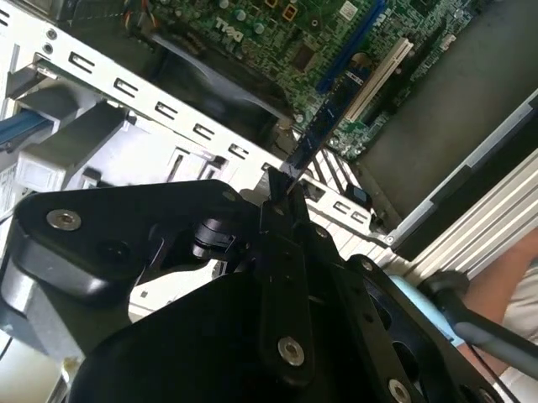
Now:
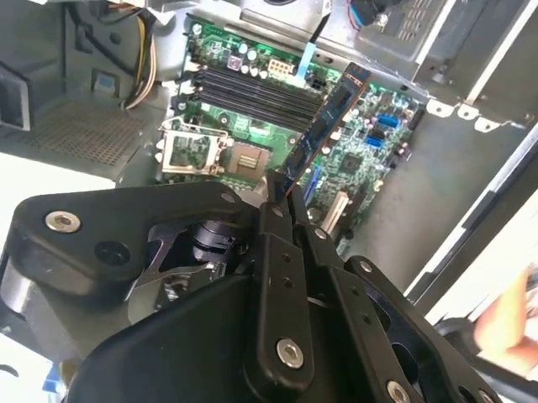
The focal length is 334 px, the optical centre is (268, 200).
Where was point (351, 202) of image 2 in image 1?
[412, 54]
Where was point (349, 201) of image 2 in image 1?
[410, 51]
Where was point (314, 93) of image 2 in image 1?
out of view
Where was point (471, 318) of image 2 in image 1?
[469, 276]
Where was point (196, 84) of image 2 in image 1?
out of view
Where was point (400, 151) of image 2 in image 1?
out of view
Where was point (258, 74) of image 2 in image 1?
out of view
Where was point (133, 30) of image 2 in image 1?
out of view
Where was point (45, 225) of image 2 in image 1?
on the gripper
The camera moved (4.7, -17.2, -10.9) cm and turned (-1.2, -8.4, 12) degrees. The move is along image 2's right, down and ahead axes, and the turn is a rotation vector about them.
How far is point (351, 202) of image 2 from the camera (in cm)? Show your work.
Match in image 1: (412, 54)
Lens distortion: small
With the camera's turn undone = (412, 54) rotated by (1.2, 8.4, -12) degrees = (438, 0)
Parallax in y = 0 - 202 = -202 px
Pixels from centre = 0 - 200 = -200 px
Depth = (focal length · move down - pixels from centre · move ahead) / parallax = (334 · (-17.2) - (-200) · (-10.9)) / (-202) = (-5744.8 - 2180) / (-202) = -7924.8 / (-202) = 39.2 cm
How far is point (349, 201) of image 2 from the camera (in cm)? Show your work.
Match in image 1: (410, 51)
Lens distortion: small
With the camera's turn undone = (410, 51) rotated by (1.2, 8.4, -12) degrees = (435, -2)
Parallax in y = -2 - 201 = -203 px
Pixels from centre = -2 - 200 = -202 px
Depth = (focal length · move down - pixels from centre · move ahead) / parallax = (334 · (-17.2) - (-202) · (-10.9)) / (-203) = (-5744.8 - 2201.8) / (-203) = -7946.6 / (-203) = 39.1 cm
